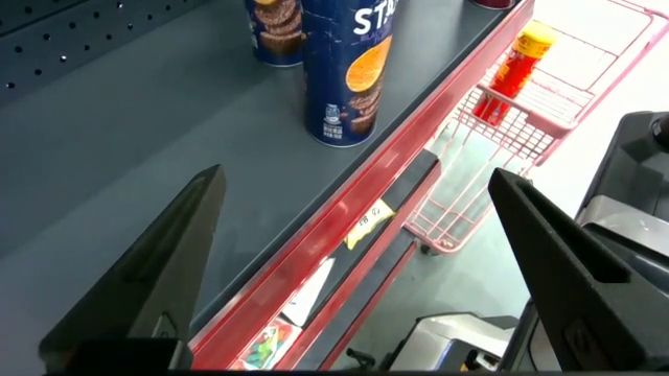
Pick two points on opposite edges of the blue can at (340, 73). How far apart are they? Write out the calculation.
Physical size ≈ 6.0 cm
Opposite edges: (304, 73), (383, 73)
Size in pixels = 383 − 304 = 79 px
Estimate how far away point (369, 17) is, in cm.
21.4
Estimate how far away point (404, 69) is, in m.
0.365
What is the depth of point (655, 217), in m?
0.407
